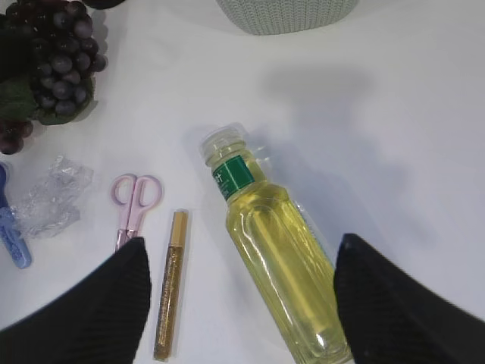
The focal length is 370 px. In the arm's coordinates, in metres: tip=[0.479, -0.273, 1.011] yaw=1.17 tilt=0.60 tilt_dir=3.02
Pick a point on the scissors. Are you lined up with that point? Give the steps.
Scissors: pixel (132, 210)
Spot straight below the gripper: (278, 232)
Error right in the image ≈ -0.146 m
Error up in the image ≈ 0.021 m
Image right, in the arm's axes = (cos(yaw), sin(yaw)) = (cos(1.17), sin(1.17)) = (0.390, 0.921)
Image up, in the arm's axes = (-sin(yaw), cos(yaw)) = (-0.921, 0.390)
Move = error right × image right + error up × image up = -0.146 × (0.390, 0.921) + 0.021 × (-0.921, 0.390) = (-0.076, -0.126) m
Target = tip + move = (0.479, -0.273) + (-0.076, -0.126) = (0.403, -0.399) m
Distance to move = √((-0.076)² + (-0.126)²) = 0.147 m
Lined up (within 0.02 m)? 0.147 ≥ 0.02, so no
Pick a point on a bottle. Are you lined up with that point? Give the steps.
Bottle: pixel (289, 265)
Spot straight below the gripper: (278, 232)
Error right in the image ≈ 0.007 m
Error up in the image ≈ -0.025 m
Image right, in the arm's axes = (cos(yaw), sin(yaw)) = (cos(1.17), sin(1.17)) = (0.390, 0.921)
Image up, in the arm's axes = (-sin(yaw), cos(yaw)) = (-0.921, 0.390)
Move = error right × image right + error up × image up = 0.007 × (0.390, 0.921) + (-0.025) × (-0.921, 0.390) = (0.026, -0.003) m
Target = tip + move = (0.479, -0.273) + (0.026, -0.003) = (0.505, -0.276) m
Distance to move = √(0.026² + (-0.003)²) = 0.026 m
Lined up (within 0.02 m)? 0.026 ≥ 0.02, so no
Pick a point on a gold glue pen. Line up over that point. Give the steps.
Gold glue pen: pixel (169, 299)
Spot straight below the gripper: (278, 232)
Error right in the image ≈ -0.101 m
Error up in the image ≈ -0.059 m
Image right, in the arm's axes = (cos(yaw), sin(yaw)) = (cos(1.17), sin(1.17)) = (0.390, 0.921)
Image up, in the arm's axes = (-sin(yaw), cos(yaw)) = (-0.921, 0.390)
Move = error right × image right + error up × image up = -0.101 × (0.390, 0.921) + (-0.059) × (-0.921, 0.390) = (0.015, -0.116) m
Target = tip + move = (0.479, -0.273) + (0.015, -0.116) = (0.494, -0.389) m
Distance to move = √(0.015² + (-0.116)²) = 0.117 m
Lined up already (within 0.02 m)? 0.117 ≥ 0.02, so no
